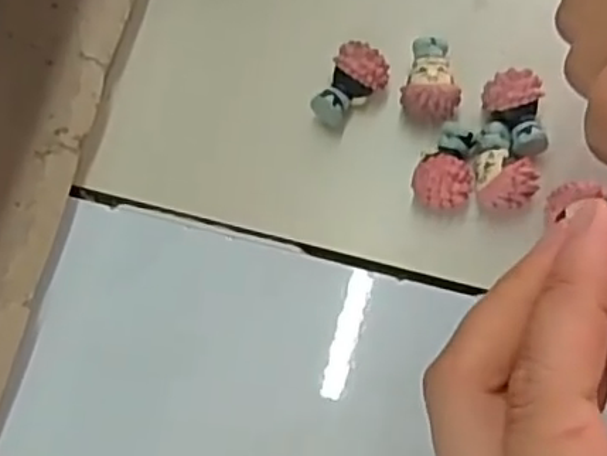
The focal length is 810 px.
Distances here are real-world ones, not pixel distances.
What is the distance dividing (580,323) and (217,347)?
5.99 inches

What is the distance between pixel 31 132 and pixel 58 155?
0.013 meters

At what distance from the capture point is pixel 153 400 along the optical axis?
273 mm

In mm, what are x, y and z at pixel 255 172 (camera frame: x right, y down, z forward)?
(-17, -20, 290)

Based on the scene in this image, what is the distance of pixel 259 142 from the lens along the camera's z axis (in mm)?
294

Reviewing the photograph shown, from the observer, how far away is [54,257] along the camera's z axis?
281mm

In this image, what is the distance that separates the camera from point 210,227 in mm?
286

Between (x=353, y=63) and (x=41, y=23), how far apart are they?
11.3cm

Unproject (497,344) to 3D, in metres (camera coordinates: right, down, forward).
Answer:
(0.039, 0.024, 0.163)

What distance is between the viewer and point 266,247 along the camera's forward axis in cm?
28.2

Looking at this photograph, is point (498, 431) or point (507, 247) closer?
point (498, 431)

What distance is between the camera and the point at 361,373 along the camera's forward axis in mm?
267

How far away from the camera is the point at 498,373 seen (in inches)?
6.36

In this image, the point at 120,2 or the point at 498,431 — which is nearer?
the point at 498,431

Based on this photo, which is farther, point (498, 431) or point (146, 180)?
point (146, 180)

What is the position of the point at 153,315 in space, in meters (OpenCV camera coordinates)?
(-0.052, 0.030, 0.282)

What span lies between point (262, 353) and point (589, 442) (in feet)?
0.482

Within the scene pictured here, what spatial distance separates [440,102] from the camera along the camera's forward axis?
27.1 centimetres

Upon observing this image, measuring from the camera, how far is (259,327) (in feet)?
0.907

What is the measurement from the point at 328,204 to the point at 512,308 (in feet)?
0.413

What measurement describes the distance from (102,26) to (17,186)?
0.210ft
